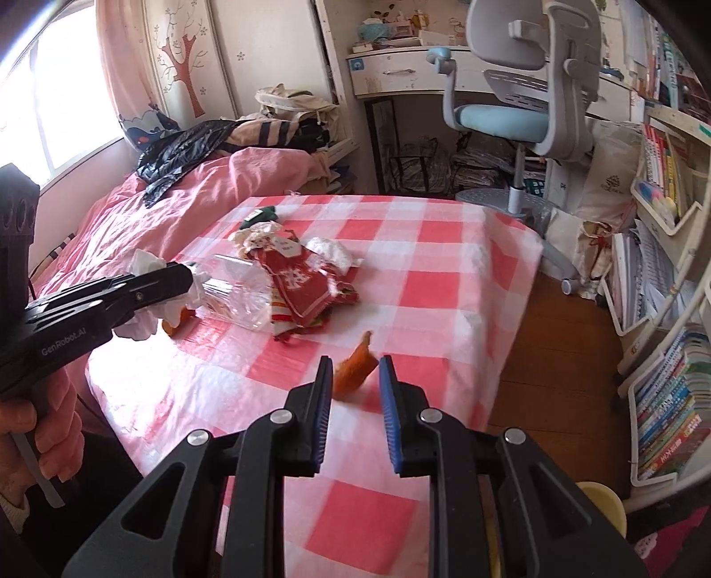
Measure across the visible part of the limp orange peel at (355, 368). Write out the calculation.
True size ~ 1.8 cm
Opposite edges: (345, 359), (366, 378)
Size in the image = sqrt((366 - 345)**2 + (378 - 359)**2) = 28 px
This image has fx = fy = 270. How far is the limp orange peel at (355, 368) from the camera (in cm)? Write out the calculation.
Depth = focal length * true size / size in the image = 270 * 1.8 / 28 = 17.4 cm
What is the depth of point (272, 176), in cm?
61.5
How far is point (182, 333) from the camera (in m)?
0.28
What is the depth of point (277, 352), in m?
0.24
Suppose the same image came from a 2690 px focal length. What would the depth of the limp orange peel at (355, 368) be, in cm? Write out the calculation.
Depth = focal length * true size / size in the image = 2690 * 1.8 / 28 = 172.9 cm
